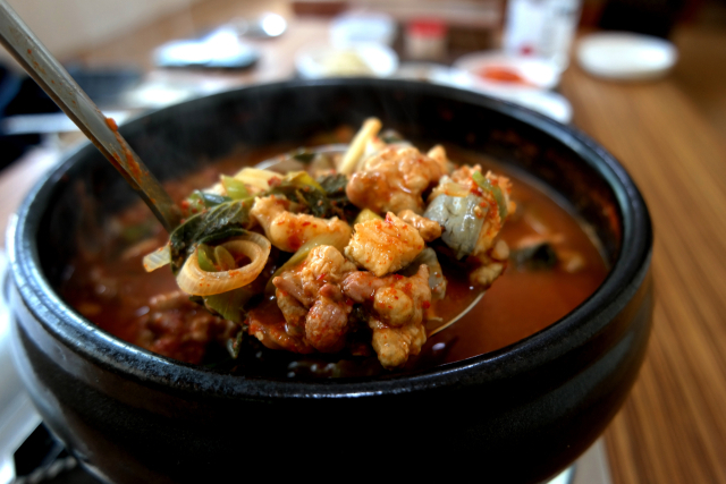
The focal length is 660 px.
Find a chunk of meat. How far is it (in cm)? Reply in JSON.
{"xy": [317, 299], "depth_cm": 22.6}
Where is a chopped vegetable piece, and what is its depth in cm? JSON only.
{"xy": [306, 249], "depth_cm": 24.5}
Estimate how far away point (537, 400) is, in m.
0.215
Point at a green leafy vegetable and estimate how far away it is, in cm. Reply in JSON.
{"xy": [209, 229], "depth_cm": 25.2}
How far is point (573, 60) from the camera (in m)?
0.777
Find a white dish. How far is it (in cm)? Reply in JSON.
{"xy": [514, 65], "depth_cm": 70.1}
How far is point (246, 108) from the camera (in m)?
0.414
